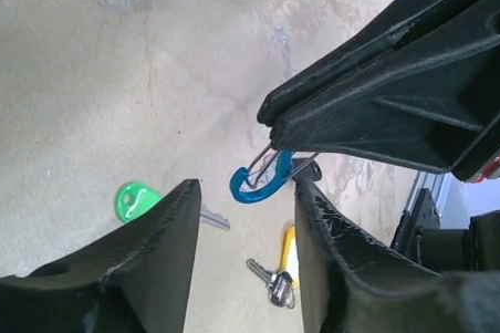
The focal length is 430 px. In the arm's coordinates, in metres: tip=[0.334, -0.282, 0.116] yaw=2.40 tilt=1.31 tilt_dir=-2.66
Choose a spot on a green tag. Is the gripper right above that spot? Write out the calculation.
Green tag: at (136, 198)
Going straight down, the gripper lands at: (84, 207)
Gap right in the picture ≈ 0.028 m
Gap up in the picture ≈ 0.007 m
Picture right, in the arm's axes = (cos(yaw), sin(yaw)) = (cos(2.40), sin(2.40)) = (-0.737, 0.675)
Picture up, in the arm's axes = (-sin(yaw), cos(yaw)) = (-0.675, -0.737)
Move = gap right × picture right + gap up × picture up = 0.028 × (-0.737, 0.675) + 0.007 × (-0.675, -0.737) = (-0.025, 0.014) m
New position = tip + move = (0.334, -0.282) + (-0.025, 0.014) = (0.309, -0.268) m
Length of the move = √((-0.025)² + 0.014²) = 0.029 m
Lined up (within 0.02 m)? 0.029 ≥ 0.02, so no
